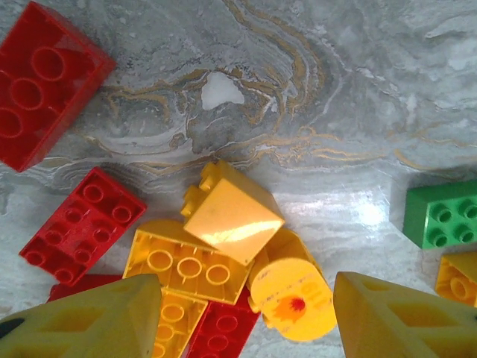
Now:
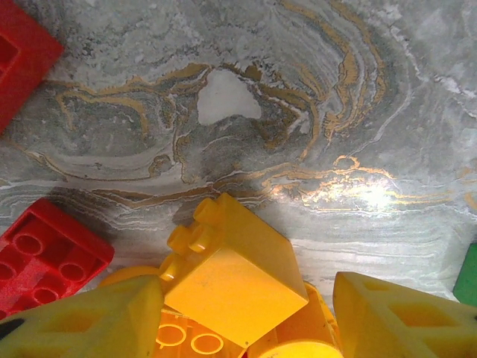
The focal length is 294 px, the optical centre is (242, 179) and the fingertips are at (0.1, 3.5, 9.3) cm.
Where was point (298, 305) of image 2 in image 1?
[279, 224]
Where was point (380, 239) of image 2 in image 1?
[340, 190]
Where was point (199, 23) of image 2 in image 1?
[200, 43]
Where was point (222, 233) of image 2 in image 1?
[223, 175]
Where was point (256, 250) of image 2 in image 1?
[247, 187]
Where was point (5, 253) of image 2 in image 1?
[76, 203]
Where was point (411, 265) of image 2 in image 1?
[366, 211]
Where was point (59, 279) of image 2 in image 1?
[110, 223]
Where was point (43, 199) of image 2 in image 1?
[99, 166]
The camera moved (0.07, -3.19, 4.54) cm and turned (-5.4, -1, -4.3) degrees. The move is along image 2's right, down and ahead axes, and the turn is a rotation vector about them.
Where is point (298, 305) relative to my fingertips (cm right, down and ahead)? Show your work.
Same point in image 1: (279, 224)
Lens distortion: small
Corrected for the turn = (279, 224) rotated by (5.4, 1, 4.3) degrees = (281, 199)
Shift in y = 199 - 305 = -106 px
Pixels from centre = 199 - 179 = 20 px
Depth = (focal length × move down - pixels from centre × move ahead) / shift = (294 × (-3.19) - 20 × 4.54) / (-106) = (-937.86 - 90.8) / (-106) = -1028.66 / (-106) = 9.7 cm
Right of the camera = (x - centre x) × depth / focal length = (298 - 242) × 9.7 / 294 = 1.8 cm
Down from the camera = (y - centre y) × depth / focal length = (305 - 179) × 9.7 / 294 = 4.2 cm
Offset = (right, down, depth) - fingertips = (1.8, 4.2, 9.7) - (0.1, 3.5, 9.3) = (1.7, 0.7, 0.4) cm
Between the fingers? yes
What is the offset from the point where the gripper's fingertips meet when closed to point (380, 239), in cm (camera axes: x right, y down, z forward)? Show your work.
Same point in image 1: (340, 190)
Lens distortion: small
Corrected for the turn = (340, 190) rotated by (5.4, 1, 4.3) degrees = (346, 170)
Shift in y = 170 - 239 = -69 px
Pixels from centre = 170 - 179 = -9 px
Depth = (focal length × move down - pixels from centre × move ahead) / shift = (294 × (-3.19) - (-9) × 4.54) / (-69) = (-937.86 - (-40.86)) / (-69) = -897 / (-69) = 13.0 cm
Right of the camera = (x - centre x) × depth / focal length = (380 - 242) × 13.0 / 294 = 6.1 cm
Down from the camera = (y - centre y) × depth / focal length = (239 - 179) × 13.0 / 294 = 2.7 cm
Offset = (right, down, depth) - fingertips = (6.1, 2.7, 13.0) - (0.1, 3.5, 9.3) = (6.0, -0.8, 3.7) cm
Between the fingers? no
